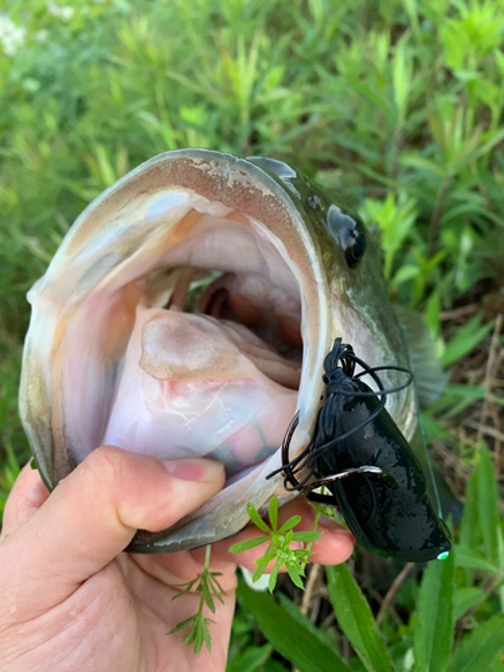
Input: What's the actual width across the largemouth bass? A rough figure will do. Reply in plain English.
Output: It measures about 10 cm.
Input: Measure longest side of the black fishing lure. A rough figure will do. Reply in plain English.
Output: Probably 6 cm.
Input: What's the distance from my viewpoint to the black fishing lure? A rough figure will do. Reply in plain English.
Output: Its depth is about 17 cm.
